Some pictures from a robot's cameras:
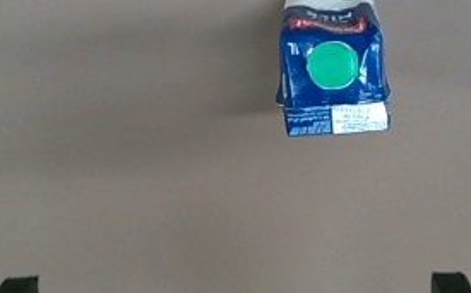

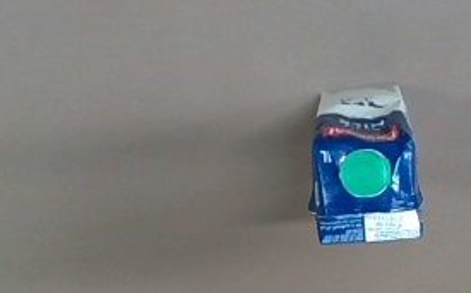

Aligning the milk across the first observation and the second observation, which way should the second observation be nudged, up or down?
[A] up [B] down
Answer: A
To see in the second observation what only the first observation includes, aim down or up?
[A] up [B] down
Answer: B
